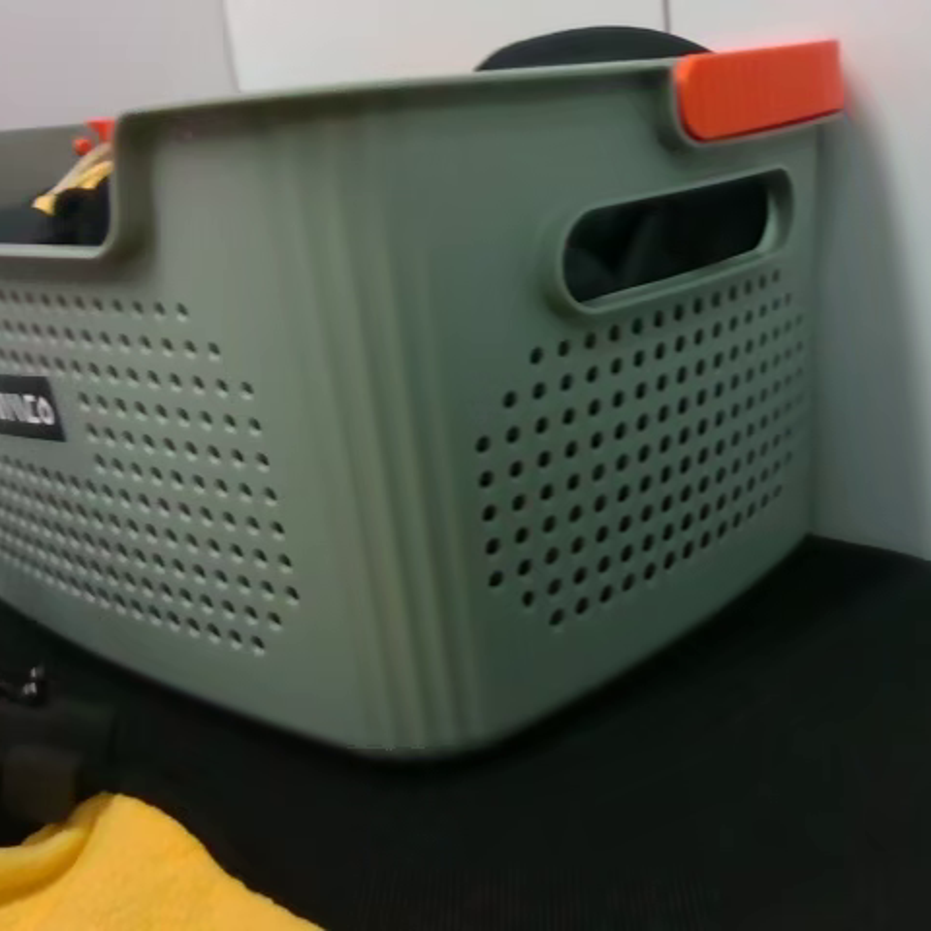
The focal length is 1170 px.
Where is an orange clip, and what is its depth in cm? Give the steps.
Pixel: (755, 88)
Edge pixels: (753, 50), (764, 130)
Size in the image = sqrt((764 - 753)^2 + (130 - 50)^2) = 81 px
Physical size: about 2.7 cm
Distance = focal length * physical size / size in the image = 1170 * 2.7 / 81 = 39.0 cm
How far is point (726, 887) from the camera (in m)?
0.329
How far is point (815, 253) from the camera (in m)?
0.514
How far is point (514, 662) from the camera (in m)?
0.397
